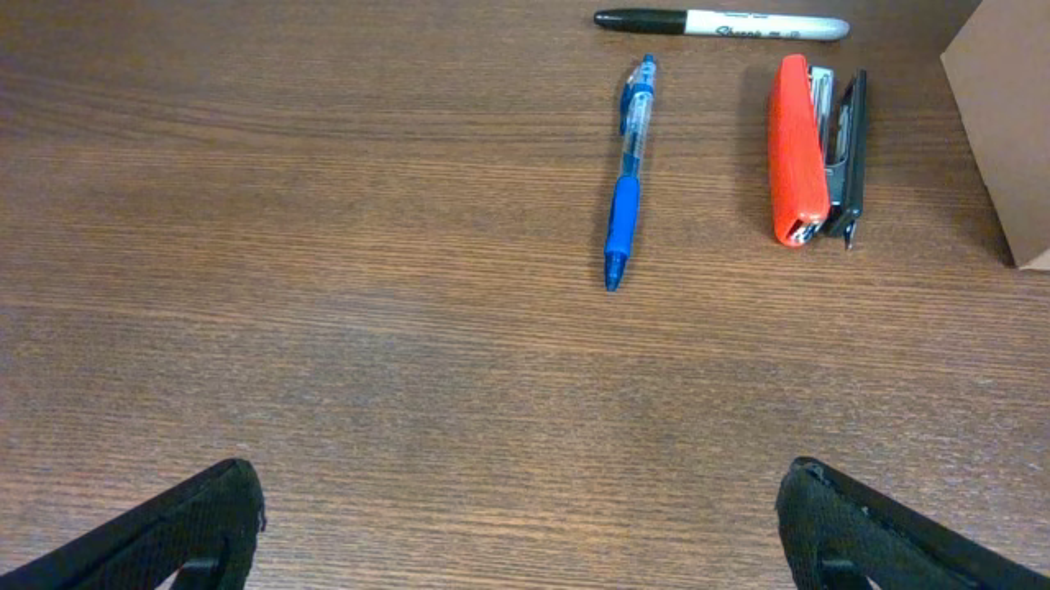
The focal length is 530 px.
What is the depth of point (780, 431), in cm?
19.7
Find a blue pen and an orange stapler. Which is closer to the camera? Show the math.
Blue pen: at (635, 99), depth ≈ 26.8 cm
Orange stapler: at (814, 174), depth ≈ 22.4 cm
Comparison: 22.4 < 26.8
Answer: orange stapler
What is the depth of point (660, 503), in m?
0.188
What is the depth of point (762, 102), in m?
0.273
